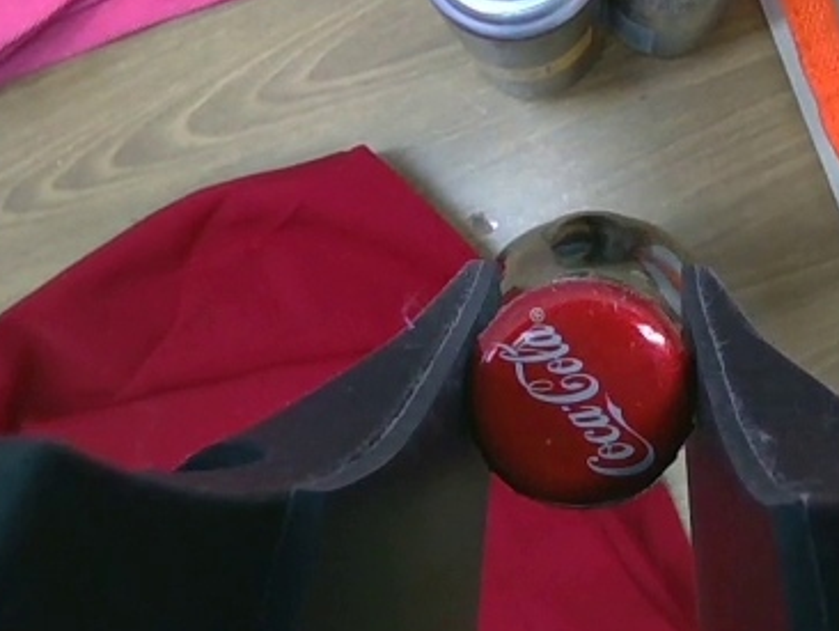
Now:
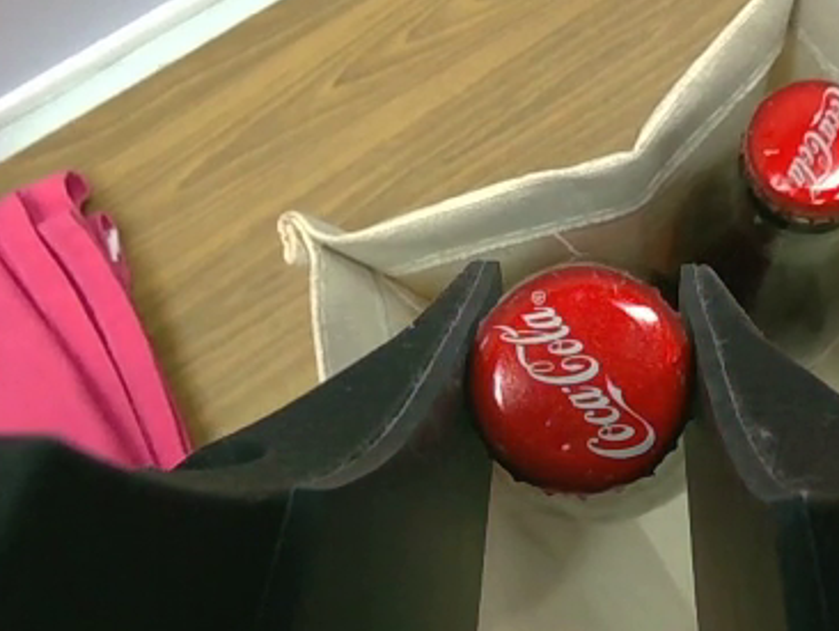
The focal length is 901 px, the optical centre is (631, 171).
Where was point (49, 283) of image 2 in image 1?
out of view
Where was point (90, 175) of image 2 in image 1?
out of view
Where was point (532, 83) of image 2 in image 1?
out of view
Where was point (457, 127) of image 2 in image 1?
out of view
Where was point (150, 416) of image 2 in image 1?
out of view
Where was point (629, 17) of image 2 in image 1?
out of view
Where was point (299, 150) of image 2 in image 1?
out of view
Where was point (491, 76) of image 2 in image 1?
out of view
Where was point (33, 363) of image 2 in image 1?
out of view
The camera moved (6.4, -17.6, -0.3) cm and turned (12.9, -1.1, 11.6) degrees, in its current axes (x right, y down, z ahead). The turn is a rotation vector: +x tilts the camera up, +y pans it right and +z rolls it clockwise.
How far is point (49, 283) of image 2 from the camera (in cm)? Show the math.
Match in image 1: out of view, so can't triangulate
Depth: about 43.7 cm
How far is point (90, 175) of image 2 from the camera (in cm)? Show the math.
Match in image 1: out of view, so can't triangulate
Depth: about 48.2 cm
